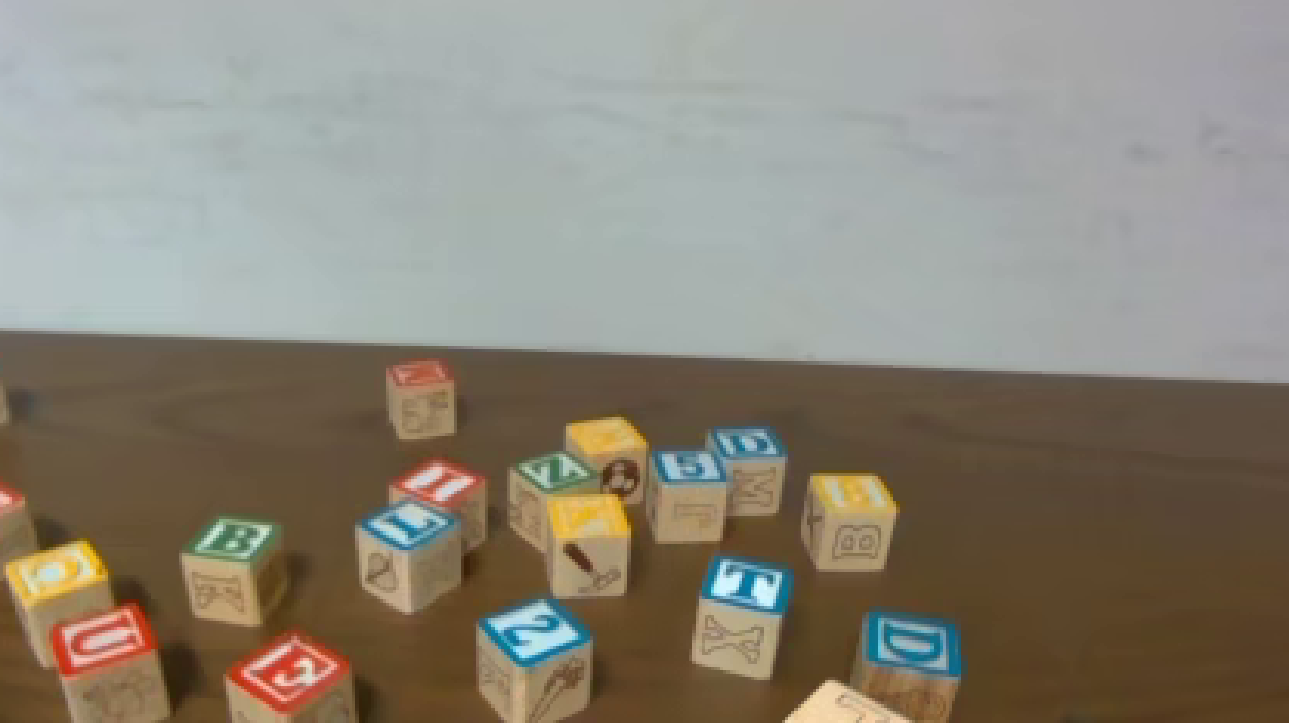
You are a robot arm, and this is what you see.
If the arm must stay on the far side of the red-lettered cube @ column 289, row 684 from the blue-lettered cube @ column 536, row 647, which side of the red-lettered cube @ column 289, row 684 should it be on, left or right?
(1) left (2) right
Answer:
(1) left
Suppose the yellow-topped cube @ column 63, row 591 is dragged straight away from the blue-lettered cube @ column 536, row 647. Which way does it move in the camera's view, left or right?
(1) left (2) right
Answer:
(1) left
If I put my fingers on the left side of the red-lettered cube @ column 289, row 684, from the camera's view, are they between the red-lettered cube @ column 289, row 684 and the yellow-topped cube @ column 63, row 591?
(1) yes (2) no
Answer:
(1) yes
